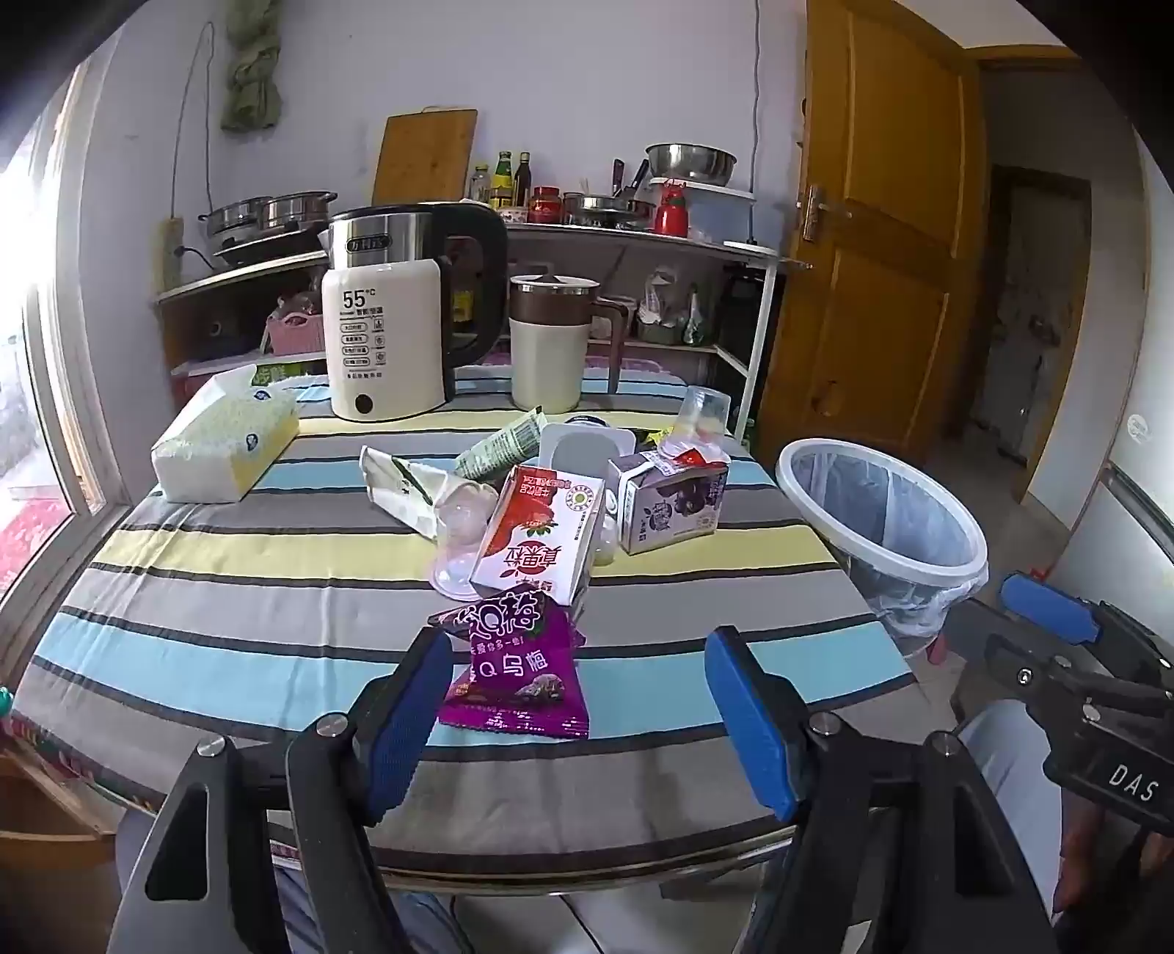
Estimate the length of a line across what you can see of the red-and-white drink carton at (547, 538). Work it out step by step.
Physical span ≈ 5.2 cm
Edge pixels: (488, 526), (591, 547)
Span in the image = √((591 - 488)² + (547 - 526)²) = 105 px
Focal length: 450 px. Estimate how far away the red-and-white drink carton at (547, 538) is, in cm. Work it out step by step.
Depth = focal length × physical span / span in the image = 450 × 5.2 / 105 = 22.3 cm
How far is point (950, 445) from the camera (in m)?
2.126
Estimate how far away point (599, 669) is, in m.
0.207
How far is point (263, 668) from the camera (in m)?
0.177
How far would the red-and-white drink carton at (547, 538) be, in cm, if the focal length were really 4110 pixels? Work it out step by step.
Depth = focal length × physical span / span in the image = 4110 × 5.2 / 105 = 203.5 cm
